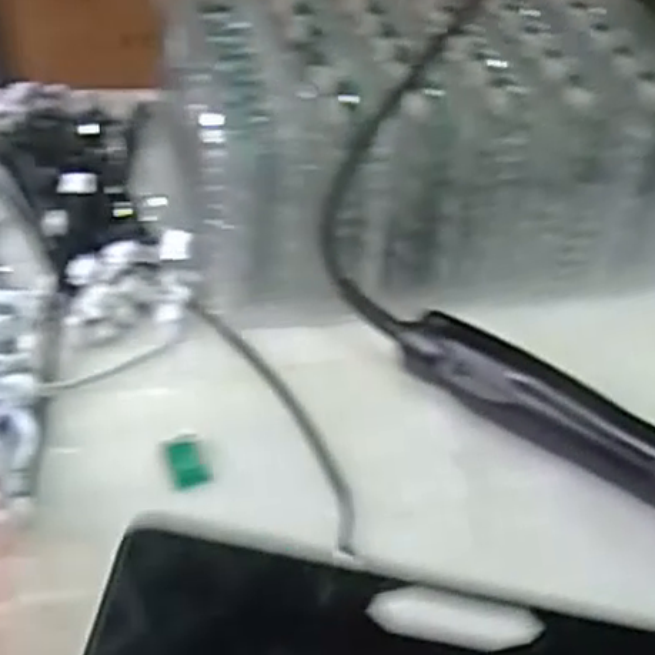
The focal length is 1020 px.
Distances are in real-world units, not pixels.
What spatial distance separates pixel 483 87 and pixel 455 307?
0.121m

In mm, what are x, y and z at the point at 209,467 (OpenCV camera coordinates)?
(-55, 64, 467)

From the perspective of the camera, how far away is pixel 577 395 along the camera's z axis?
1.607 ft

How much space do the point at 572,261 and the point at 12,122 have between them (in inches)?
13.93

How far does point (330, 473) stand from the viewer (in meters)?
0.472

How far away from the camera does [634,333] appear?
56.0 cm

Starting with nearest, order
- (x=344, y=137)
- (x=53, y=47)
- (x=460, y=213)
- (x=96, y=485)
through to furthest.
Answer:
(x=96, y=485), (x=344, y=137), (x=460, y=213), (x=53, y=47)

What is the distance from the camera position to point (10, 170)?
2.011 ft

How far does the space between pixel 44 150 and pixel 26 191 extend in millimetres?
47

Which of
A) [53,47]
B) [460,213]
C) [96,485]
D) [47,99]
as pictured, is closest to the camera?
[96,485]

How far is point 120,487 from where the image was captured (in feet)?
1.485

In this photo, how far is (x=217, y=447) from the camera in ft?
1.563

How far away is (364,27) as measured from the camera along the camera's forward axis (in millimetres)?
592

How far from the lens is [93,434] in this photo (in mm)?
469

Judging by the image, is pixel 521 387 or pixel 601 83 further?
pixel 601 83

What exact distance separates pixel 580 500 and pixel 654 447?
1.80 inches

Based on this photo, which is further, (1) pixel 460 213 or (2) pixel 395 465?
(1) pixel 460 213

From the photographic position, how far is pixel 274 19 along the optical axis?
1.917 feet

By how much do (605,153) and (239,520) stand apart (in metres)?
0.280

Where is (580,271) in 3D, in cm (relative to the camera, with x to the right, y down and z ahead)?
(14.7, -3.2, 58.6)

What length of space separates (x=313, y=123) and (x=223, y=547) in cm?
29.3

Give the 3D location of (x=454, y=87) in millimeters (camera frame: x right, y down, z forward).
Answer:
(68, -129, 549)

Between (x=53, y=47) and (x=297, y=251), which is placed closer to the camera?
(x=297, y=251)
